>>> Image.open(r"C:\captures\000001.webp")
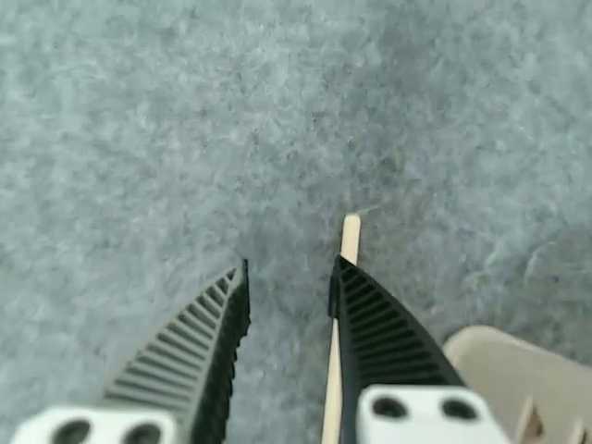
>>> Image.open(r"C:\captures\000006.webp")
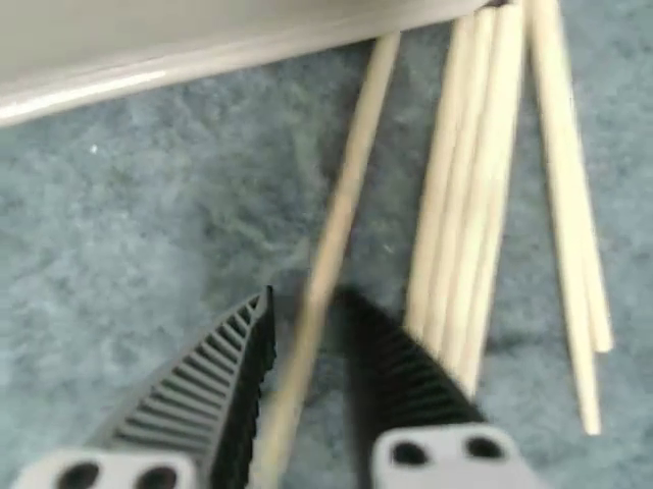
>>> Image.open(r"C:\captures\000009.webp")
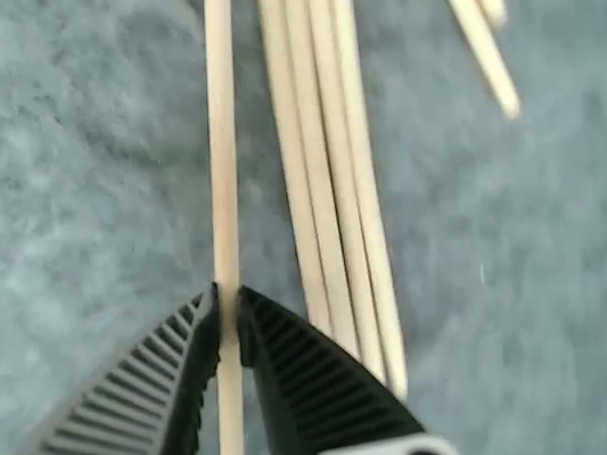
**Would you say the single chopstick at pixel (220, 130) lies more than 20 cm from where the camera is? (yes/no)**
no

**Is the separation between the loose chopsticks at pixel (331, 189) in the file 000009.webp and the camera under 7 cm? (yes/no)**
no

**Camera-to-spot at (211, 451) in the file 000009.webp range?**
About 14.2 cm.

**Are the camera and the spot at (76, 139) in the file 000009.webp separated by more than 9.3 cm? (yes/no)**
yes

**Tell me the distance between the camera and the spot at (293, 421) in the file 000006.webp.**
12.5 cm from the camera.

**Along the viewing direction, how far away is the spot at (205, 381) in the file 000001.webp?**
Close to 8.6 cm.

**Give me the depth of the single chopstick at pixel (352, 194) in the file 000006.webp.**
About 12.5 cm.

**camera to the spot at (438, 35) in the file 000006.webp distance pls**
About 12.6 cm.

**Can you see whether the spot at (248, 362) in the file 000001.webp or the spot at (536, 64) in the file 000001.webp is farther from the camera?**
The spot at (536, 64) in the file 000001.webp, I'd say.

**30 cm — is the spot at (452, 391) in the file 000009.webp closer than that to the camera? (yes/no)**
yes

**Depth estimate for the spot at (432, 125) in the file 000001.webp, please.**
The camera is 16.8 cm from the spot at (432, 125) in the file 000001.webp.

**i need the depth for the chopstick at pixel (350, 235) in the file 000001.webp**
The depth is 15.6 cm.

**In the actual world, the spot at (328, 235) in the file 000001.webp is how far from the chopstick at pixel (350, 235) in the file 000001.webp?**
I get 0.8 cm.

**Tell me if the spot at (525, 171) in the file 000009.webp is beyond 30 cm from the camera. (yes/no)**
no

